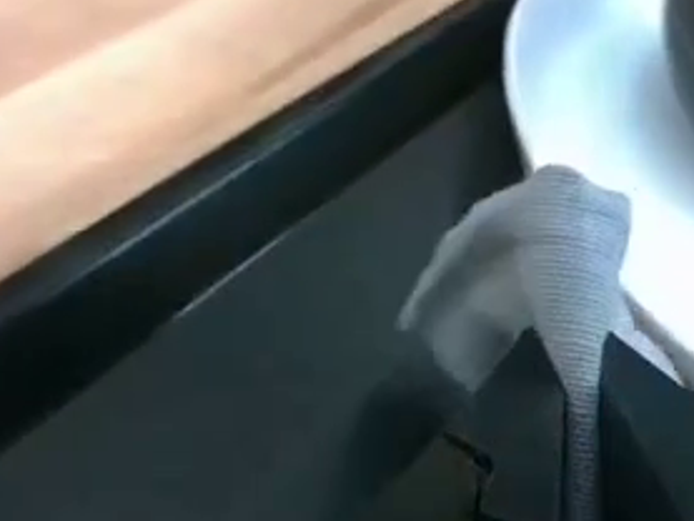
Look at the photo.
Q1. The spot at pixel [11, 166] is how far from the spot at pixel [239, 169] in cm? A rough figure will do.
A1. About 6 centimeters.

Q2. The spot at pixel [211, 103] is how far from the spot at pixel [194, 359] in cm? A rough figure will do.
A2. About 9 centimeters.

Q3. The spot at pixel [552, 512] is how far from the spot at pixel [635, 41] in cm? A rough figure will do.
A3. About 27 centimeters.

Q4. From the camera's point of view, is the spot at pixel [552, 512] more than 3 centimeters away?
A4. Yes.

